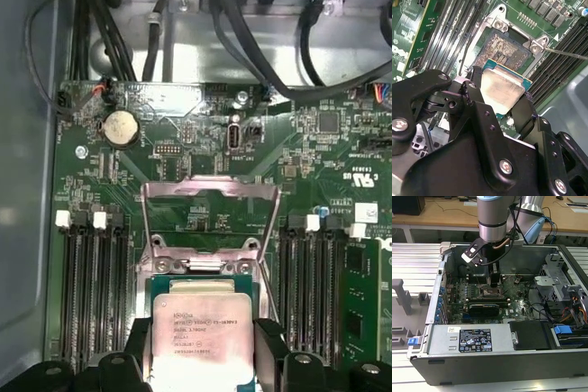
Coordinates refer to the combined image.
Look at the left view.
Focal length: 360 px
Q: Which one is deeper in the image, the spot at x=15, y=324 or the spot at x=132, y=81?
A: The spot at x=132, y=81
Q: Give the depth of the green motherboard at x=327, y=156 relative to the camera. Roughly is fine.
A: 8 inches
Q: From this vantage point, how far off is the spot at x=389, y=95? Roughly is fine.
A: 9 inches
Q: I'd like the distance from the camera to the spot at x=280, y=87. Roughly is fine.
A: 8 inches
